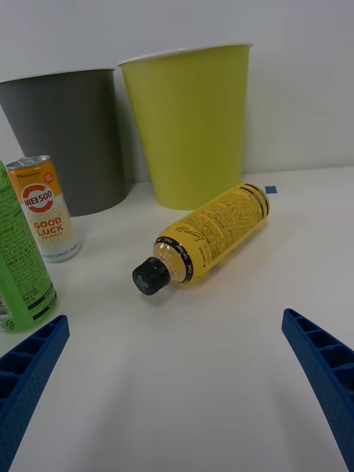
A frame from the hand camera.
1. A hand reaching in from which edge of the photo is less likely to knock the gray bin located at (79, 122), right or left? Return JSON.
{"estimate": "right"}
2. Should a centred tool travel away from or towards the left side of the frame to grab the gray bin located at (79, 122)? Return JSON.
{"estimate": "towards"}
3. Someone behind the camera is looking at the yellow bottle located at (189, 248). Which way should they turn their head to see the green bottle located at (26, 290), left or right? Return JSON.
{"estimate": "left"}
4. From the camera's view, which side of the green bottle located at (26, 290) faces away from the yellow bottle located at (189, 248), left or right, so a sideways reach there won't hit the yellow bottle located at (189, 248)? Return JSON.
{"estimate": "left"}
